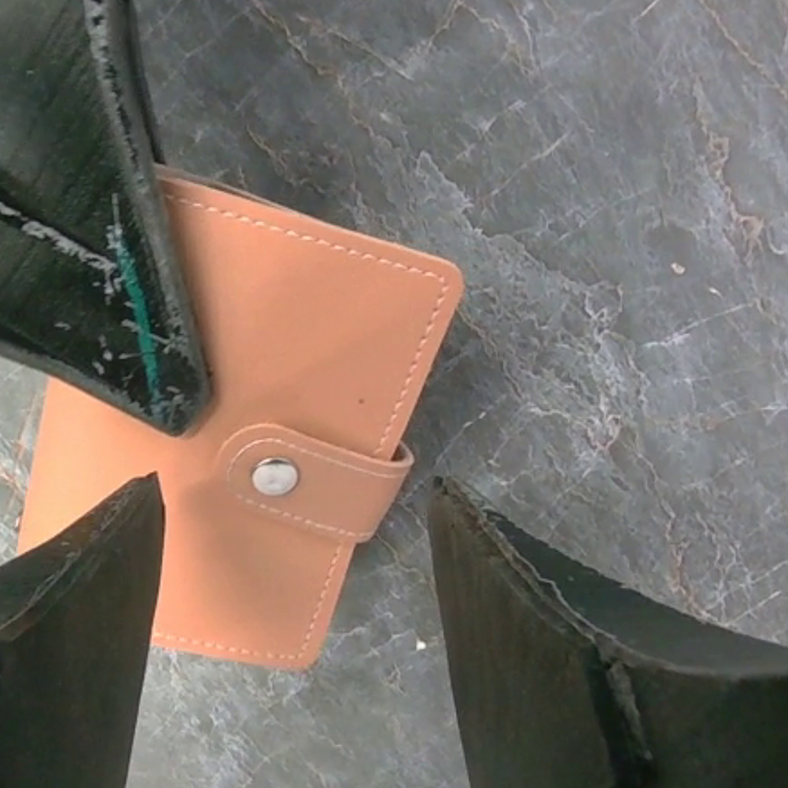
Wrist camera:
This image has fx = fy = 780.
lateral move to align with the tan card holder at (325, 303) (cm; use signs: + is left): -0.6
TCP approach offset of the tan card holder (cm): 2.8
